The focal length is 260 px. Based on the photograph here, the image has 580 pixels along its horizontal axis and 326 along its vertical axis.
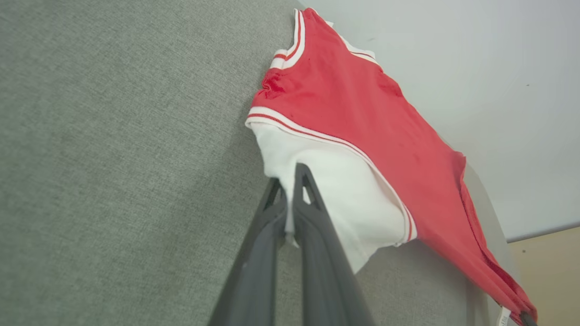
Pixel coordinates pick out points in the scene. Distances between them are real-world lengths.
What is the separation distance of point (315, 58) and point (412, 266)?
25.5 centimetres

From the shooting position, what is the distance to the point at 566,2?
0.495m

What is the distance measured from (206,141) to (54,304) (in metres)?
0.118

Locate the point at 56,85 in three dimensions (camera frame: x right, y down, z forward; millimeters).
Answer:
(-132, -44, 138)

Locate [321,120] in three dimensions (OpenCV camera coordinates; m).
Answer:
(0.031, -0.042, 0.254)

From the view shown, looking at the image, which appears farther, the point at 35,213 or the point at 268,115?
the point at 268,115

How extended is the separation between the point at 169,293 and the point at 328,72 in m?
0.267

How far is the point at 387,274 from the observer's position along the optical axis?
0.242 metres

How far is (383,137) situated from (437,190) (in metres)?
0.128

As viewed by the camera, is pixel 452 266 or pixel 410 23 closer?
pixel 452 266

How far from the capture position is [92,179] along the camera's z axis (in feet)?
0.442

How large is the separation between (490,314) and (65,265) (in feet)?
1.584

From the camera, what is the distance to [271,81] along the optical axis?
0.754ft

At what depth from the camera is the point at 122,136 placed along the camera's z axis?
0.489ft

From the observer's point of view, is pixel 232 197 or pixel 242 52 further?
pixel 242 52

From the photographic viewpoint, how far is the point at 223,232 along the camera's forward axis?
165 mm

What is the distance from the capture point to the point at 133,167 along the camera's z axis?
14.8cm

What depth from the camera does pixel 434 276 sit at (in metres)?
0.287

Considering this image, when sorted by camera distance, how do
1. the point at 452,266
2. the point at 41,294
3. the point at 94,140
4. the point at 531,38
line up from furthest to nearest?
the point at 531,38
the point at 452,266
the point at 94,140
the point at 41,294

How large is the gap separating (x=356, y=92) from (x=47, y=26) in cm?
29.2

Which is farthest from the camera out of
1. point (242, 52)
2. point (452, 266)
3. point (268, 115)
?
point (452, 266)

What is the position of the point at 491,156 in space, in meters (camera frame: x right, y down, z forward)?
(0.659, -0.020, 0.826)

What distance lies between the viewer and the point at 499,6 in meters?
0.519
